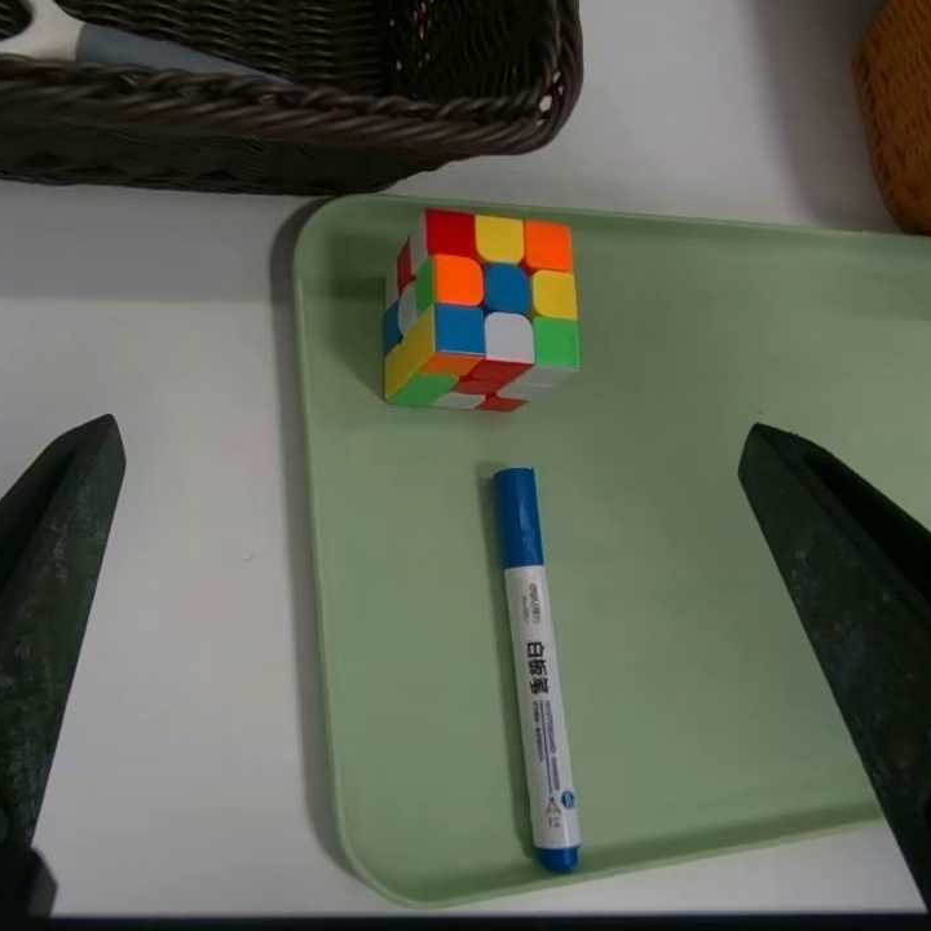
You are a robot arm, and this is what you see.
If the hand sits mid-frame, which side of it, right or left, has more room to spare because of the green tray at (839,338)?
left

For someone behind the camera facing the same way, is the green tray at (839,338) on their right-hand side?
yes

